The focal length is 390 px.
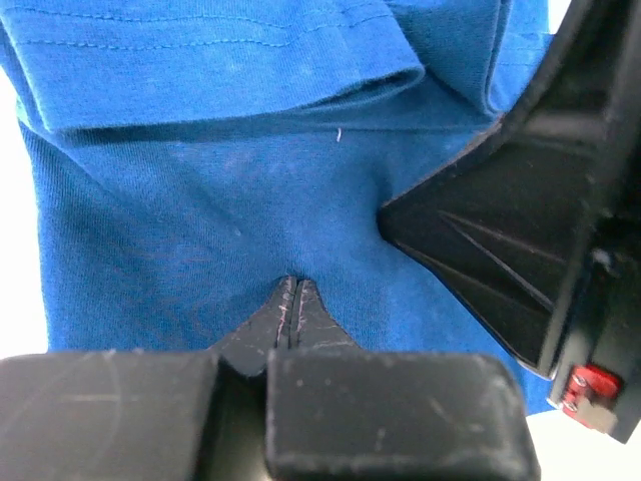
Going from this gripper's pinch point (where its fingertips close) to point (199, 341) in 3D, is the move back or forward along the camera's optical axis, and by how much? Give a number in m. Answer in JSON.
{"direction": "back", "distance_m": 0.019}

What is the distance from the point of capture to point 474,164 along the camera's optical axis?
9.9 cm

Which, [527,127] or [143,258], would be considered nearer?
[527,127]

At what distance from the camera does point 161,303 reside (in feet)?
0.416

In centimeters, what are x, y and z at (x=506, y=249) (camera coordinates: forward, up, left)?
(10.5, -0.1, -5.2)

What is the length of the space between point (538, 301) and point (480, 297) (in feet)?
0.068

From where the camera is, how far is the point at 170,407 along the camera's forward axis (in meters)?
0.032

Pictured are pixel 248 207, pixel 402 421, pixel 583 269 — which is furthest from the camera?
pixel 248 207

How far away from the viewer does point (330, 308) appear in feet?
0.476

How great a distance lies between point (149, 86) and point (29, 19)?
0.032m

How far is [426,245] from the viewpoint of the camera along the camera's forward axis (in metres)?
0.134

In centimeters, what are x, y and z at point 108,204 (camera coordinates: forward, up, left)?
(11.8, 1.2, 6.2)

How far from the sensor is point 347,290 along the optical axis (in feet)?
0.480

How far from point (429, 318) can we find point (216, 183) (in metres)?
0.101

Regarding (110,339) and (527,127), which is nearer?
(527,127)

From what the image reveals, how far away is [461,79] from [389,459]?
0.153 m

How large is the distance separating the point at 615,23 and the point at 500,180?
39 mm

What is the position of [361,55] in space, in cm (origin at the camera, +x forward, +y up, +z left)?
(13.5, 6.5, -1.7)

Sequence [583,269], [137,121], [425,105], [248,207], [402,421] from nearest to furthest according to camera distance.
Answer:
1. [402,421]
2. [583,269]
3. [137,121]
4. [248,207]
5. [425,105]

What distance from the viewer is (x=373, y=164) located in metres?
0.150

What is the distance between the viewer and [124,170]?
117mm

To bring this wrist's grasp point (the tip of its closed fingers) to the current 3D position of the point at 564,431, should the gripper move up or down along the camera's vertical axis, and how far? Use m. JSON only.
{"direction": "down", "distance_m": 0.079}

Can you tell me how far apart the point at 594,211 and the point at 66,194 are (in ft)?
0.432

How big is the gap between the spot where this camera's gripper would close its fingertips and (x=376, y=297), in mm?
30

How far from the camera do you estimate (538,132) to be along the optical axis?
8.1 cm

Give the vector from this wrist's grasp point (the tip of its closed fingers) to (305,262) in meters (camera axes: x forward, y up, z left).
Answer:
(-0.008, 0.010, -0.003)

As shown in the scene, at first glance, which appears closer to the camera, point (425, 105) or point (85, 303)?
point (85, 303)
